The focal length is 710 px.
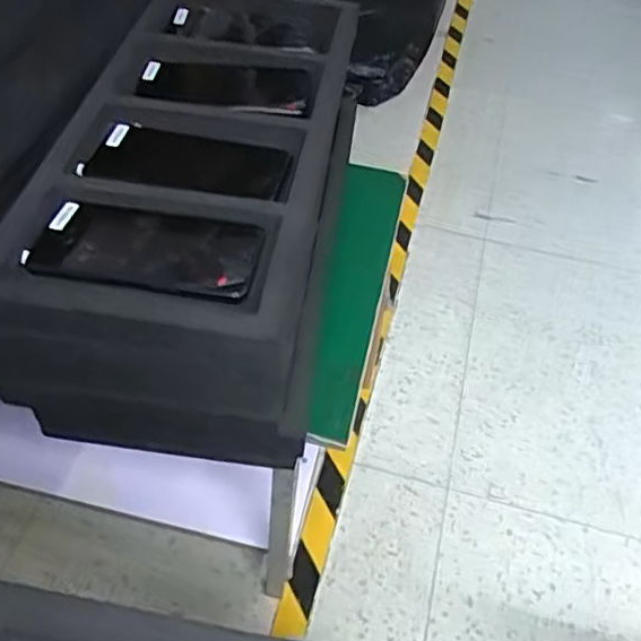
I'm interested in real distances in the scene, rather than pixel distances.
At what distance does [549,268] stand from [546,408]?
36.3cm

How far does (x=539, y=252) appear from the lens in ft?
4.93

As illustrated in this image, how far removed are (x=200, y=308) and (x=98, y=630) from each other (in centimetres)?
22.2

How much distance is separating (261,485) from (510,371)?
1.681ft

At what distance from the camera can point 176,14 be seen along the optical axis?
2.540 feet

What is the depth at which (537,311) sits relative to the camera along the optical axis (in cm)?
141.3

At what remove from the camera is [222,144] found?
2.040 ft

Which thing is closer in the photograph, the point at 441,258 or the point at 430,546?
the point at 430,546

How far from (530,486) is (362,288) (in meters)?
0.49

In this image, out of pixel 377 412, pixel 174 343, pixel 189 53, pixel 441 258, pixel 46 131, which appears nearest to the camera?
pixel 174 343

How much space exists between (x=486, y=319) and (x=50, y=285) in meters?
1.02

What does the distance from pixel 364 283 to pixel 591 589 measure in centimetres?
57.6

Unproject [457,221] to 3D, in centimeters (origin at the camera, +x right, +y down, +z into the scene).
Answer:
(30.6, -22.3, 158.6)

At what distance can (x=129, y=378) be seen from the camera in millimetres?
512

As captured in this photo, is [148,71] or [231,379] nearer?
[231,379]

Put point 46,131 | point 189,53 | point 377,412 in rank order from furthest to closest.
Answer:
point 377,412 > point 189,53 > point 46,131

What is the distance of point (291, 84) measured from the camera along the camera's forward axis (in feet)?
2.26

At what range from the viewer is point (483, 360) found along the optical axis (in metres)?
1.31

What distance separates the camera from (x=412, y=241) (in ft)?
5.10

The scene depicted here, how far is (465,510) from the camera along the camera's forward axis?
1.13 m

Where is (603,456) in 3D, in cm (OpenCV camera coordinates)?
(47.2, 22.6, 120.6)

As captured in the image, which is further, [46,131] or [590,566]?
[590,566]

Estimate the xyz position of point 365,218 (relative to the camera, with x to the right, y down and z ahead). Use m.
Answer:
(0.059, -0.132, 0.917)
